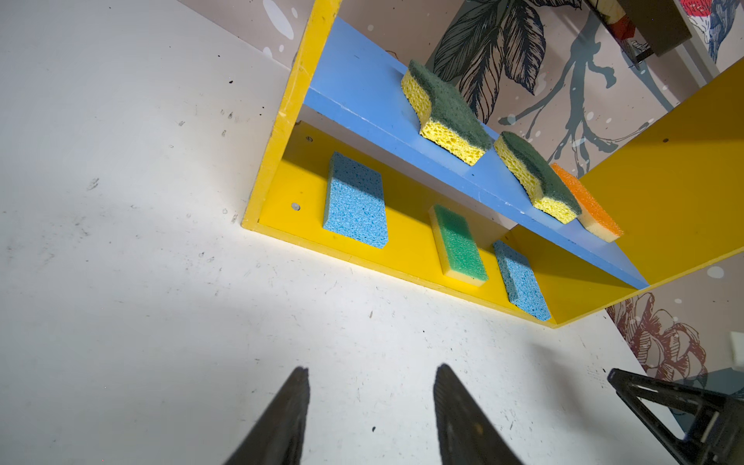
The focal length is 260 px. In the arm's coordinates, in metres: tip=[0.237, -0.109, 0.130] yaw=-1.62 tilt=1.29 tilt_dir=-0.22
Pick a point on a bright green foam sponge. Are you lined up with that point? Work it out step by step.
Bright green foam sponge: pixel (461, 260)
Where the gripper would land if it went straight down: (268, 435)
Offset right in the picture ≈ 0.199 m
Offset up in the picture ≈ 0.187 m
Picture right, in the arm's axes = (cos(yaw), sin(yaw)) = (cos(-1.62), sin(-1.62)) = (-0.049, -0.999)
Picture up, in the arm's axes = (-sin(yaw), cos(yaw)) = (0.999, -0.049)
Move = offset right * picture right + offset up * picture up = 0.199 * (-0.049, -0.999) + 0.187 * (0.999, -0.049) = (0.177, -0.208) m
New position = tip + move = (0.237, -0.109) + (0.177, -0.208) = (0.414, -0.317) m
Distance to move = sqrt(0.177^2 + (-0.208)^2) = 0.273 m
Lined up (within 0.02 m)? 0.273 >= 0.02, so no
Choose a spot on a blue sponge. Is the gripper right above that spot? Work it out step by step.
Blue sponge: pixel (355, 218)
Where the gripper would land if it went straight down: (268, 435)
Offset right in the picture ≈ 0.040 m
Offset up in the picture ≈ 0.183 m
Picture right, in the arm's axes = (cos(yaw), sin(yaw)) = (cos(-1.62), sin(-1.62)) = (-0.049, -0.999)
Picture up, in the arm's axes = (-sin(yaw), cos(yaw)) = (0.999, -0.049)
Move = offset right * picture right + offset up * picture up = 0.040 * (-0.049, -0.999) + 0.183 * (0.999, -0.049) = (0.181, -0.049) m
New position = tip + move = (0.237, -0.109) + (0.181, -0.049) = (0.418, -0.158) m
Distance to move = sqrt(0.181^2 + (-0.049)^2) = 0.188 m
Lined up (within 0.02 m)? 0.188 >= 0.02, so no
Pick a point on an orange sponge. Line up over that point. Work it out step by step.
Orange sponge: pixel (598, 221)
Where the gripper would land if it went straight down: (268, 435)
Offset right in the picture ≈ 0.317 m
Offset up in the picture ≈ 0.205 m
Picture right, in the arm's axes = (cos(yaw), sin(yaw)) = (cos(-1.62), sin(-1.62)) = (-0.049, -0.999)
Picture up, in the arm's axes = (-sin(yaw), cos(yaw)) = (0.999, -0.049)
Move = offset right * picture right + offset up * picture up = 0.317 * (-0.049, -0.999) + 0.205 * (0.999, -0.049) = (0.189, -0.327) m
New position = tip + move = (0.237, -0.109) + (0.189, -0.327) = (0.426, -0.436) m
Distance to move = sqrt(0.189^2 + (-0.327)^2) = 0.378 m
Lined up before moving (within 0.02 m)? 0.378 >= 0.02, so no
